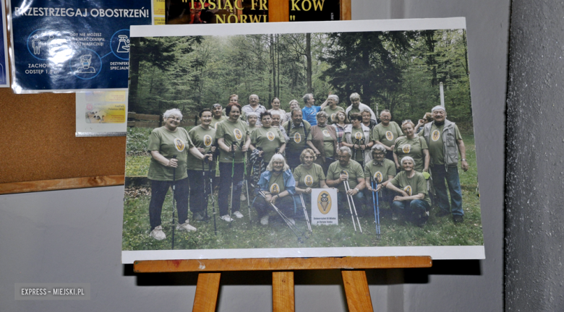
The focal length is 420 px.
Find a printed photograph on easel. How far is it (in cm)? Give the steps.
Position in the image: (301, 142)
Edges: (128, 145), (475, 142)
Size in the image = √((475 - 128)² + (145 - 142)²) = 347 px
Real size ≈ 58.0 cm
Depth = focal length × real size / size in the image = 420 × 58.0 / 347 = 70.2 cm
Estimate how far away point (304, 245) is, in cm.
67.5
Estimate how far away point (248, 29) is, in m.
0.726
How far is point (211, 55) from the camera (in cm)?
72.1
